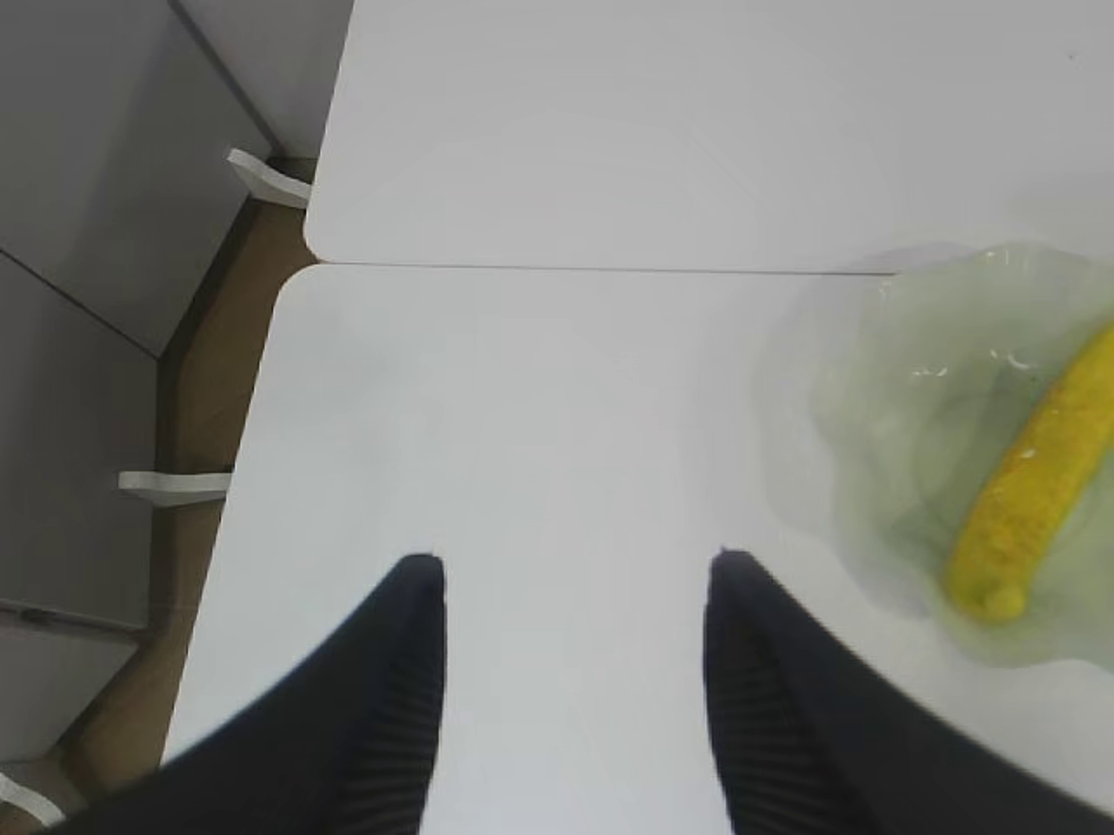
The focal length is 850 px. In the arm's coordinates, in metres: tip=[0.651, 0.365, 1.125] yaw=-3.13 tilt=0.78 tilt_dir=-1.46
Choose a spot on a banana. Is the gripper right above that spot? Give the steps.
Banana: pixel (1045, 487)
Spot straight below the gripper: (631, 728)
Gap right in the image ≈ 0.208 m
Gap up in the image ≈ 0.111 m
Image right, in the arm's axes = (cos(yaw), sin(yaw)) = (cos(-3.13), sin(-3.13)) = (-1.000, -0.012)
Image up, in the arm's axes = (-sin(yaw), cos(yaw)) = (0.012, -1.000)
Move = gap right × image right + gap up × image up = 0.208 × (-1.000, -0.012) + 0.111 × (0.012, -1.000) = (-0.207, -0.113) m
Goal = tip + move = (0.651, 0.365) + (-0.207, -0.113) = (0.444, 0.252) m
Distance to move = √((-0.207)² + (-0.113)²) = 0.236 m
Lined up (within 0.02 m)? 0.236 ≥ 0.02, so no
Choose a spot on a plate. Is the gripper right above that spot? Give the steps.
Plate: pixel (872, 383)
Spot straight below the gripper: (631, 728)
Gap right in the image ≈ 0.139 m
Gap up in the image ≈ 0.176 m
Image right, in the arm's axes = (cos(yaw), sin(yaw)) = (cos(-3.13), sin(-3.13)) = (-1.000, -0.012)
Image up, in the arm's axes = (-sin(yaw), cos(yaw)) = (0.012, -1.000)
Move = gap right × image right + gap up × image up = 0.139 × (-1.000, -0.012) + 0.176 × (0.012, -1.000) = (-0.137, -0.178) m
Goal = tip + move = (0.651, 0.365) + (-0.137, -0.178) = (0.514, 0.187) m
Distance to move = √((-0.137)² + (-0.178)²) = 0.225 m
Lined up (within 0.02 m)? 0.225 ≥ 0.02, so no
